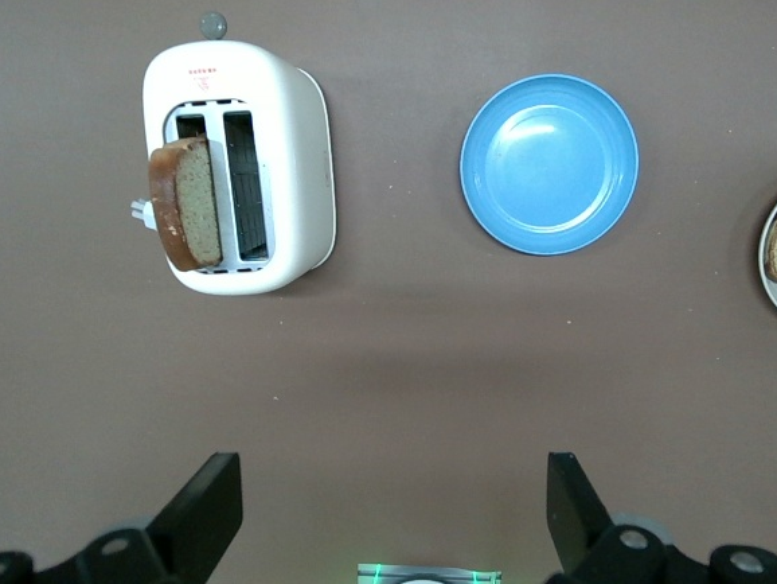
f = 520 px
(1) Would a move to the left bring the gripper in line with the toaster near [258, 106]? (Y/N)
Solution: Y
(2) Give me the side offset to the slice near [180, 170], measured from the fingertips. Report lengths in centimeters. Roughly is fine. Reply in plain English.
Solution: To line the gripper up with the slice near [180, 170], it needs to move 18 centimeters to the left.
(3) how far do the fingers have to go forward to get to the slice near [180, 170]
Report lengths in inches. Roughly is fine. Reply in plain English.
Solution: The gripper's remaining advance to be level with the slice near [180, 170] is 10 inches.
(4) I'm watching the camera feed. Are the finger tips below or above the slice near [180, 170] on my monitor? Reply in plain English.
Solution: In the picture, the finger tips are below the slice near [180, 170].
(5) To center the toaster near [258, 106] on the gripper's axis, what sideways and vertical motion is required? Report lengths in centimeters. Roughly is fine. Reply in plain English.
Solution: Aligning the claw with the toaster near [258, 106] in the gripper frame takes 13 centimeters to the left and 17 centimeters up.
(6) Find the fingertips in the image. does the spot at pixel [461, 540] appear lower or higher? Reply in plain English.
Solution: The spot at pixel [461, 540] is lower in the image.
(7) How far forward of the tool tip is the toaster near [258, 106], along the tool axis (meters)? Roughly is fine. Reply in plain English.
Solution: Measured along the approach axis, the fingertips are short of the toaster near [258, 106] by 0.29 meters.
